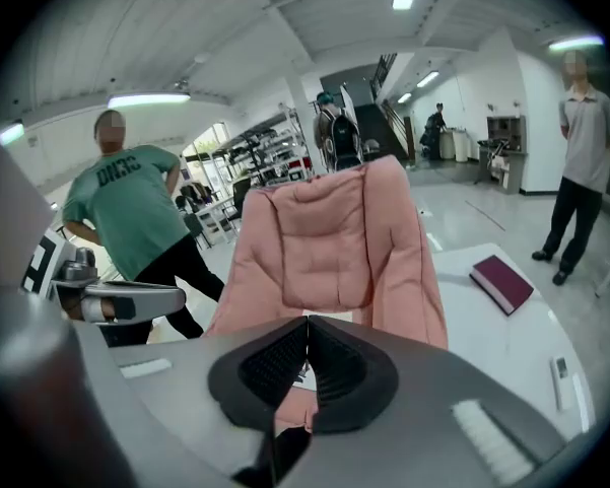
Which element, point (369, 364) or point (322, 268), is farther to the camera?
point (322, 268)

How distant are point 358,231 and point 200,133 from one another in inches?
177.89

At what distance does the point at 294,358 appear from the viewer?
0.089 meters

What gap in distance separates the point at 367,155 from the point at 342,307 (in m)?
3.980

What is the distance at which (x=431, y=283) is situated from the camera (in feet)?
0.928

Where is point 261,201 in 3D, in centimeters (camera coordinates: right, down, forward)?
(-18.3, -17.8, 61.8)

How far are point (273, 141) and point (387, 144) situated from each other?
291.7 cm

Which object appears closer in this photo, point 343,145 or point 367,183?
point 367,183

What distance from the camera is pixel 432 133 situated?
2438 mm

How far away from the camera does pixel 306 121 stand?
2.257 m

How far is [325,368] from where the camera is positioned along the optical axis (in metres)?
0.084

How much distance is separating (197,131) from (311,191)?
13.844ft

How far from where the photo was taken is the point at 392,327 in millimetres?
280

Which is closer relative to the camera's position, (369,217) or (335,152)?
(369,217)

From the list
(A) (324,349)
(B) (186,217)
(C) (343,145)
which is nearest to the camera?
(A) (324,349)

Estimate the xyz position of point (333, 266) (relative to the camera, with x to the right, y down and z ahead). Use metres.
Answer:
(0.106, 0.084, 0.565)

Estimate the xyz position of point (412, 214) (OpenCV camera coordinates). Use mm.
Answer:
(292, -80, 360)

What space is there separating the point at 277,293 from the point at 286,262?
13.0 centimetres

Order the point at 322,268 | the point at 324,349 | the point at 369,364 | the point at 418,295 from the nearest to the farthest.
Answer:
the point at 369,364, the point at 324,349, the point at 418,295, the point at 322,268

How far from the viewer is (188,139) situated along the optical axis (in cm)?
290.0

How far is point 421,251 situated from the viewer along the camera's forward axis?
32.6cm

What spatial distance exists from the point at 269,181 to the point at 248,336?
303.4 centimetres

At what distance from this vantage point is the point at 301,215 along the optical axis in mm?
572
